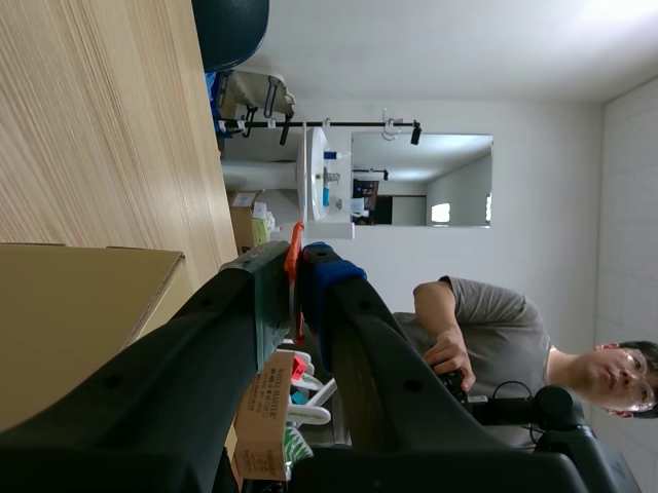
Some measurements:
<question>Say the depth of the spot at pixel (524, 248). (Unit: metres) Return JSON.</question>
<answer>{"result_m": 2.57}</answer>
<question>Tell me how far into the scene the spot at pixel (599, 365) sits, measured from the camera. (Unit: metres) Return JSON.</question>
<answer>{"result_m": 0.92}</answer>
<question>Farther one, the spot at pixel (490, 380) or the spot at pixel (591, 54)? Return JSON.</question>
<answer>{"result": "spot at pixel (591, 54)"}</answer>
